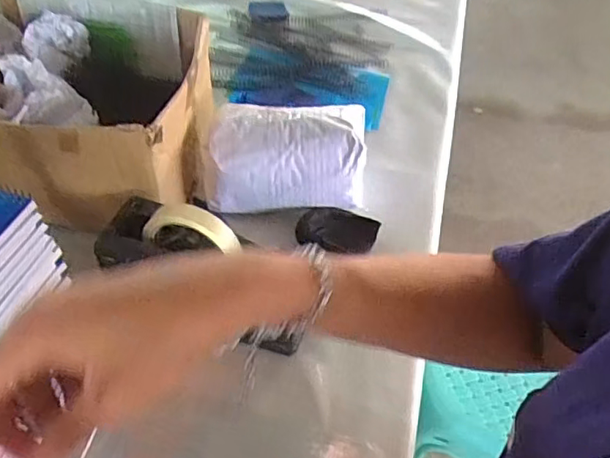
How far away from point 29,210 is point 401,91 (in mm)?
564

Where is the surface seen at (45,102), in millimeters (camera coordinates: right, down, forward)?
(-261, -127, 570)

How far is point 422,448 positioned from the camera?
0.81 meters

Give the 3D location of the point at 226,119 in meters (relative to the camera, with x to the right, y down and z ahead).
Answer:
(-0.087, -0.121, 0.627)

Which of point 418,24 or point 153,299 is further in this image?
point 418,24

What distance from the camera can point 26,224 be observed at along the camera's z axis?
431 millimetres

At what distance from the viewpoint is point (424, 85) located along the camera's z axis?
2.813 ft

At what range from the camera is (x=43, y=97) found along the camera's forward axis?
1.881 ft

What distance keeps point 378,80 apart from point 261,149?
307 mm

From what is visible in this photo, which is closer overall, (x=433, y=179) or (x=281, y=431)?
(x=281, y=431)

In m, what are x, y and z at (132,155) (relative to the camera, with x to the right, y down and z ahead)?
(-0.163, -0.069, 0.535)

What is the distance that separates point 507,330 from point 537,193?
1.62 meters

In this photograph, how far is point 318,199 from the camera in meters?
0.64

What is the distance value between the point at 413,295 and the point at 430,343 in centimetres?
4.6

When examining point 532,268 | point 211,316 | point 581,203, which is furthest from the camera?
point 581,203

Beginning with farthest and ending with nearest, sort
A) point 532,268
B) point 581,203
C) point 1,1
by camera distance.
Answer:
point 581,203 > point 1,1 > point 532,268

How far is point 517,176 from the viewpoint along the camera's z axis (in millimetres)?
1842

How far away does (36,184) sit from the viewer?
56.8 centimetres

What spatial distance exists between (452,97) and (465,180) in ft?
3.34

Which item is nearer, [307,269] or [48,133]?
[307,269]

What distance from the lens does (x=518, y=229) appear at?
1784 millimetres

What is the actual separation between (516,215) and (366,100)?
1.13 metres

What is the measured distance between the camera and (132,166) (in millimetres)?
545
